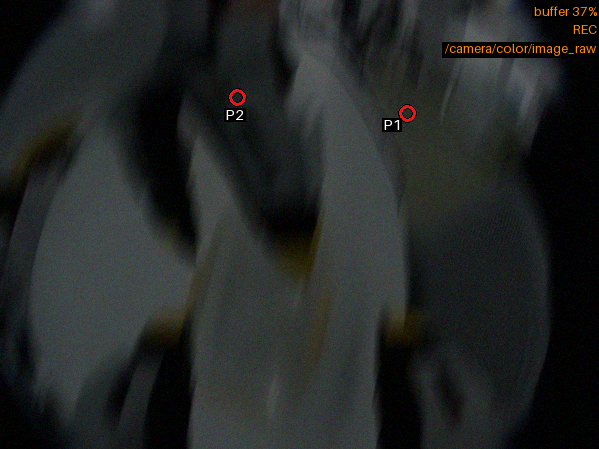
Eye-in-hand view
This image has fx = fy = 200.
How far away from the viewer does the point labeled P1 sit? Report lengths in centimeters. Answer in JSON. {"estimate_cm": 160.9}
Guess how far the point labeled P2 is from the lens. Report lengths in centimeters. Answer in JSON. {"estimate_cm": 4.5}
